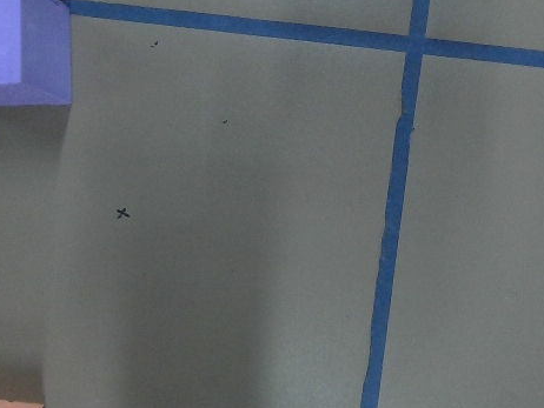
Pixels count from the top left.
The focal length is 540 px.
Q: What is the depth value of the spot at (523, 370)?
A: Close to 12.7 in.
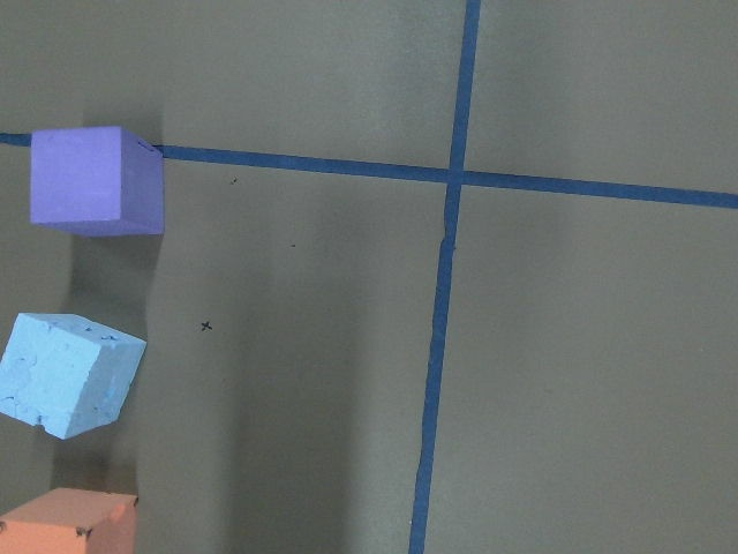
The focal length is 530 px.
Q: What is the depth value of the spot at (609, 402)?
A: Close to 14.2 in.
